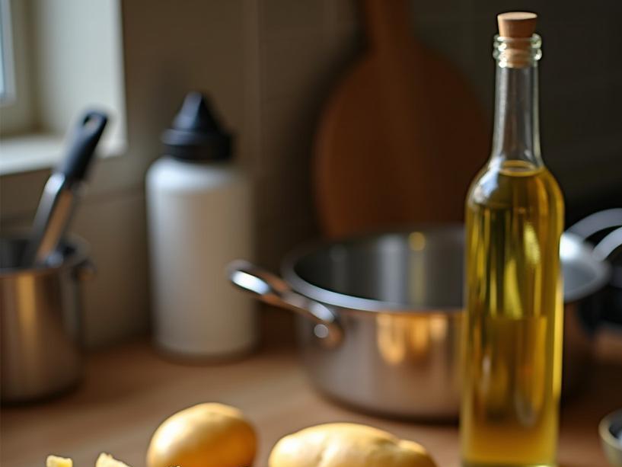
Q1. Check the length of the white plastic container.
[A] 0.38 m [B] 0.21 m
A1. B

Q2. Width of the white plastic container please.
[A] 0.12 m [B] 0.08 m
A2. B

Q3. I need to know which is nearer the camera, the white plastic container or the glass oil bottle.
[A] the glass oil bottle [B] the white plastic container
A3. A

